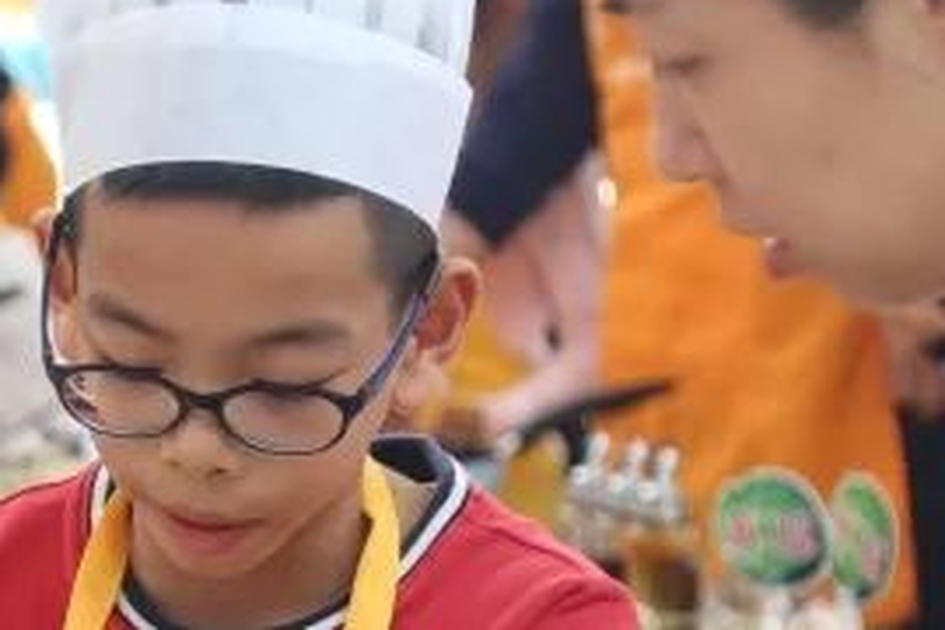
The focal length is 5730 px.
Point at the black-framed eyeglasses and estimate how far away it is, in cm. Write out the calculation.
Position in the image: (229, 404)
Endpoints: (57, 397), (386, 386)
Size in pixels = sqrt((386 - 57)**2 + (397 - 386)**2) = 329 px
Physical size ~ 12.5 cm
Distance from the camera = focal length * physical size / size in pixels = 5730 * 12.5 / 329 = 217.7 cm
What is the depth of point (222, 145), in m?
2.197
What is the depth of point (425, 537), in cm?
229.1
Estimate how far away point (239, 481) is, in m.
2.173
